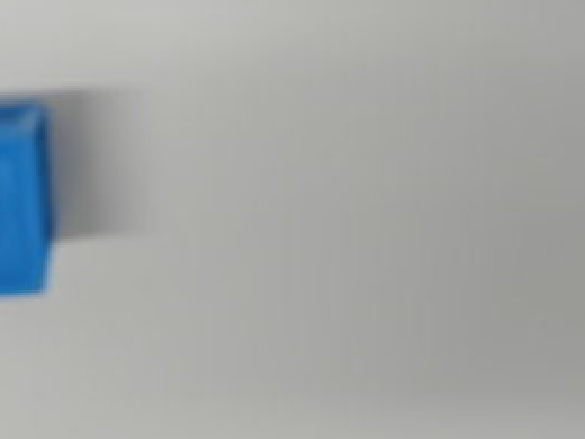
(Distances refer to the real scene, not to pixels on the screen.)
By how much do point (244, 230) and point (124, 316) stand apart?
0.178ft

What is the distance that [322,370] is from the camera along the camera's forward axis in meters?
0.436

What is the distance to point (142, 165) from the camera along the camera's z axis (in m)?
0.405

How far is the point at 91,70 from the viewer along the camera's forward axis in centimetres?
39.3

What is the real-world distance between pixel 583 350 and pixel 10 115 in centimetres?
23.1

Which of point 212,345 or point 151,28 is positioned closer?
point 151,28

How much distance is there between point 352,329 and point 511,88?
10.6 cm

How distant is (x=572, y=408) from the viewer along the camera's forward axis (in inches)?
17.84

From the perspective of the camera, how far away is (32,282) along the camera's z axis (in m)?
0.361

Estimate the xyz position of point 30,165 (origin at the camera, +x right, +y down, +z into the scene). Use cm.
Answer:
(-8.2, -1.7, 35.3)

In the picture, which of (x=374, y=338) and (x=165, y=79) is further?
(x=374, y=338)

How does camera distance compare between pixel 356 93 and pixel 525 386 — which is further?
pixel 525 386

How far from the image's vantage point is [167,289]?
1.375 feet

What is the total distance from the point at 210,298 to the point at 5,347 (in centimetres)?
7.8

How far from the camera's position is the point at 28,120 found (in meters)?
0.370

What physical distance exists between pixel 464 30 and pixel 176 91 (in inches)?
4.11

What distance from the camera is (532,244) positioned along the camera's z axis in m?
0.433

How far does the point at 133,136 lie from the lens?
0.402m

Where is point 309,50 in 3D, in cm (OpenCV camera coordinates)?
(0.6, -6.0, 40.2)

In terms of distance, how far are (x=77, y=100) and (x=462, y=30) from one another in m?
0.139

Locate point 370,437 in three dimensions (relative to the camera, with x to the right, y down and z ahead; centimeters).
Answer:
(2.9, 8.2, 44.6)
